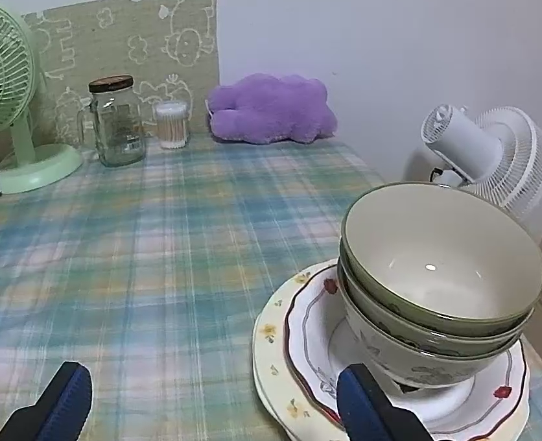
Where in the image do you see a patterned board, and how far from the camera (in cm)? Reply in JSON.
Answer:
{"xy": [131, 40], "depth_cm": 64.5}

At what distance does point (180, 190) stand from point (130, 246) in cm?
14.5

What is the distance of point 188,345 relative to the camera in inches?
11.95

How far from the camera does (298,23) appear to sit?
705mm

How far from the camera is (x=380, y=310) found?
18.8cm

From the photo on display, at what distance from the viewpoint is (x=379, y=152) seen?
0.886m

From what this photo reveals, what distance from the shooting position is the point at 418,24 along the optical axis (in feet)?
2.473

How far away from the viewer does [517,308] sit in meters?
0.179

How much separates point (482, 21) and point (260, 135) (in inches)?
25.01

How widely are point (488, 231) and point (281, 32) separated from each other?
1.975ft

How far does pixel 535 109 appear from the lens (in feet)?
3.050

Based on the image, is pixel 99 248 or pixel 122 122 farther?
pixel 122 122

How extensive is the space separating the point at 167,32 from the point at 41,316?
55.2cm

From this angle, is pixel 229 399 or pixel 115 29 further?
pixel 115 29

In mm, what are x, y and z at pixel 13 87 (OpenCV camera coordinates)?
(-342, -195, 445)

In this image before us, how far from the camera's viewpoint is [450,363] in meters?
0.178

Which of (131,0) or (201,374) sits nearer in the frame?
(201,374)

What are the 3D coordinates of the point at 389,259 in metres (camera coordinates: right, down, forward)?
(0.077, 0.023, 0.250)

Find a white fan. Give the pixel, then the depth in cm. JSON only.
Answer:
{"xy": [484, 154], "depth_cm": 70.1}
